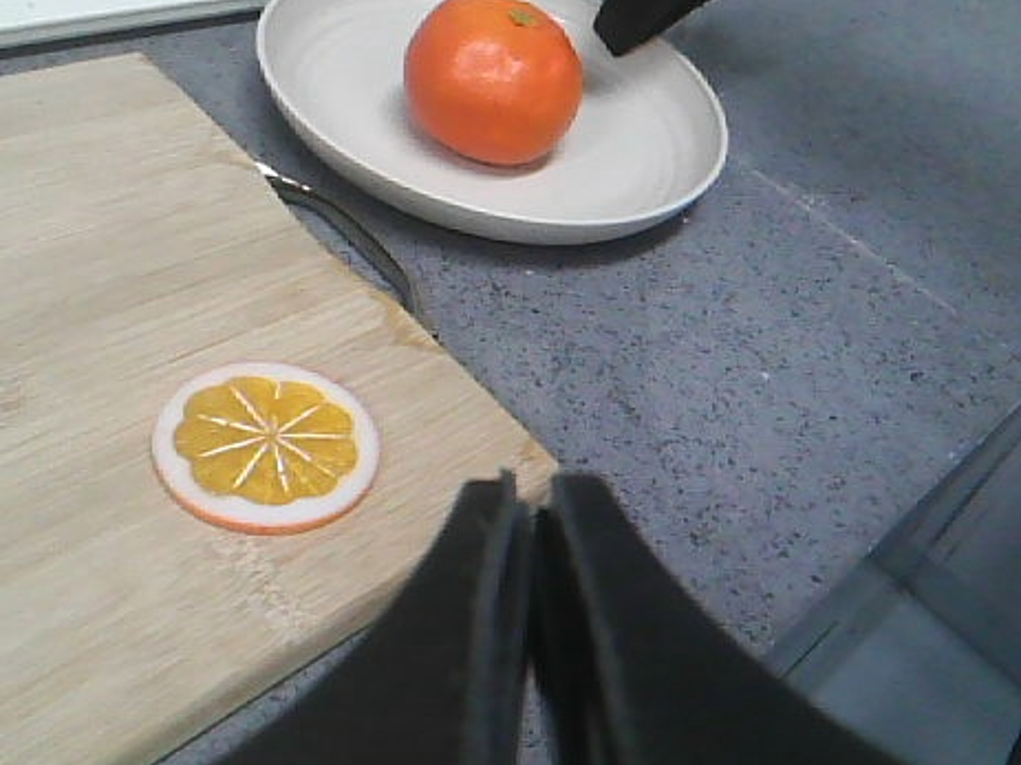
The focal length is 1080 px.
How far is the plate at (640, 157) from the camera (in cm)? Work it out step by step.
Physical size ≈ 19.3 cm
Opposite edges: (258, 23), (714, 175)
Size in the image = sqrt((714 - 258)^2 + (175 - 23)^2) = 481 px
Distance from the camera = focal length * physical size / size in the image = 1080 * 19.3 / 481 = 43.3 cm
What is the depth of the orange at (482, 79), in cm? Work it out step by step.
Physical size ≈ 7.1 cm
Opposite edges: (404, 79), (581, 79)
Size in the image = 581 - 404 = 177 px
Distance from the camera = focal length * physical size / size in the image = 1080 * 7.1 / 177 = 43.3 cm
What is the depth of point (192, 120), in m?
0.39
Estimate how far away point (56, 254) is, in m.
0.32
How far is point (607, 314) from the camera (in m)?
0.39
